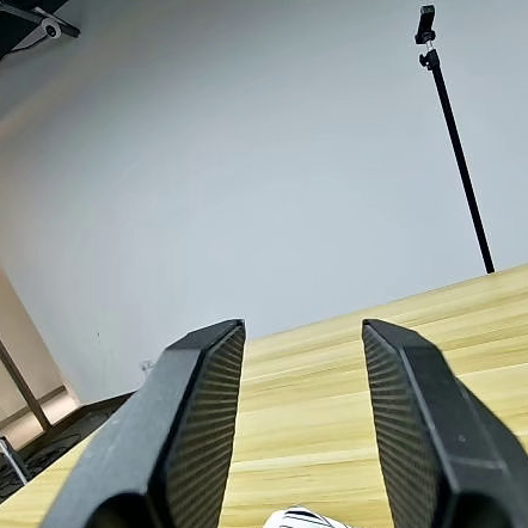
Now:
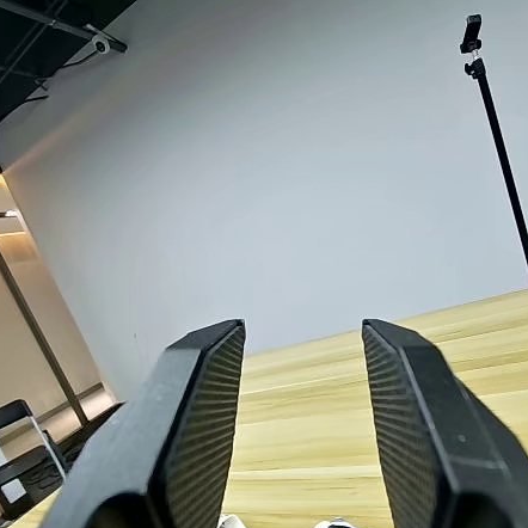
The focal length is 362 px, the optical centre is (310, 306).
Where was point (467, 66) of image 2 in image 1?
[422, 57]
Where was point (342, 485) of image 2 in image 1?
[301, 472]
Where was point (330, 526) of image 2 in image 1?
[287, 512]
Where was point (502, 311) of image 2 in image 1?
[457, 298]
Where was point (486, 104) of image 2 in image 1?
[441, 95]
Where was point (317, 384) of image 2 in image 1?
[281, 375]
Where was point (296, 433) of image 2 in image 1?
[259, 424]
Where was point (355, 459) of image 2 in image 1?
[315, 446]
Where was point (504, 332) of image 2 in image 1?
[458, 318]
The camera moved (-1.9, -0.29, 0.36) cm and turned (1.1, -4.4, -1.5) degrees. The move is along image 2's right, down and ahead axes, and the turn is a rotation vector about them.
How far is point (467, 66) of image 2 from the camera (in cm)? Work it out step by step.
In image 1: (422, 57)
Lens distortion: small
Without the rotation = (422, 57) rotated by (-1.1, 4.4, 1.5) degrees = (458, 64)
Parallax in x = 458 − 467 = -9 px, too small to triangulate
Depth by eye ≈ 85.0 cm
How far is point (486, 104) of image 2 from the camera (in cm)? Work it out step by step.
In image 1: (441, 95)
Lens distortion: small
Without the rotation = (441, 95) rotated by (-1.1, 4.4, 1.5) degrees = (477, 102)
Parallax in x = 477 − 486 = -9 px, too small to triangulate
Depth by eye ≈ 86.1 cm
